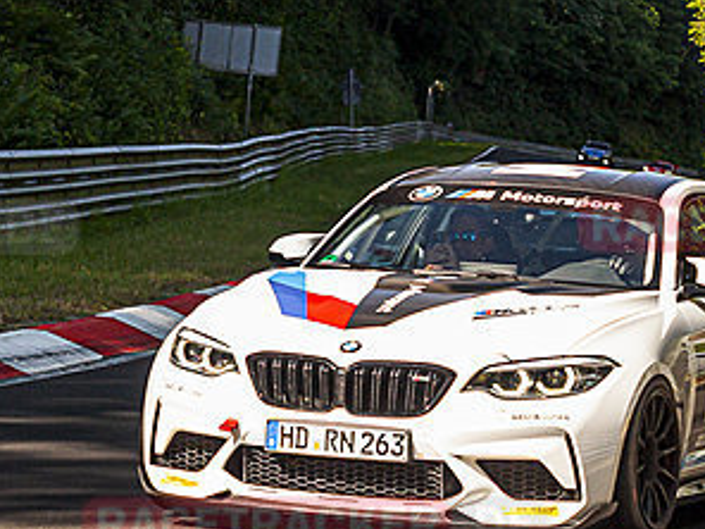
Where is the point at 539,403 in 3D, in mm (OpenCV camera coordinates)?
(697, 520, 8679)

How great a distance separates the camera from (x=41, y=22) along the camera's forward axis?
130 feet

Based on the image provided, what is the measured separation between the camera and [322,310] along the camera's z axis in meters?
9.18

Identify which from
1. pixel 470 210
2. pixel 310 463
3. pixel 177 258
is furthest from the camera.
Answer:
pixel 177 258

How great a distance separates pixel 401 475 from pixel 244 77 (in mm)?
58824

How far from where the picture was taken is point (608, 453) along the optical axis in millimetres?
8735

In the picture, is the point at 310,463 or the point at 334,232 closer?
the point at 310,463

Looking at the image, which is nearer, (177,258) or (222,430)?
(222,430)

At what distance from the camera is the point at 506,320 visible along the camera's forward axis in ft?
29.6

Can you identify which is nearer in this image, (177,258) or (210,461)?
(210,461)

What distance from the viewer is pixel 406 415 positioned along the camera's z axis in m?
8.68

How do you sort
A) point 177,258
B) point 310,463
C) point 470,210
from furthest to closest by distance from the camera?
point 177,258, point 470,210, point 310,463

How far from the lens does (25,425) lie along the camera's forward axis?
12.5 metres

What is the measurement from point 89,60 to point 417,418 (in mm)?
33867

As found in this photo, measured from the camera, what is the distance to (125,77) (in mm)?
44288

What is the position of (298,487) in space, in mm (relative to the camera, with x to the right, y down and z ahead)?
(-202, 840, 8757)

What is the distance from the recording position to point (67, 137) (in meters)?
37.0

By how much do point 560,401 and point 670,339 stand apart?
831 millimetres

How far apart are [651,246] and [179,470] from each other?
91.2 inches

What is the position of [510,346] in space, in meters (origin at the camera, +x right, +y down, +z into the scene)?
(0.60, 0.31, 8.84)

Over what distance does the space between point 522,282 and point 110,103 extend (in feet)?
110

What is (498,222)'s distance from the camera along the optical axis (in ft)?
33.5

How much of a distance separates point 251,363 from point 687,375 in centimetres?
182
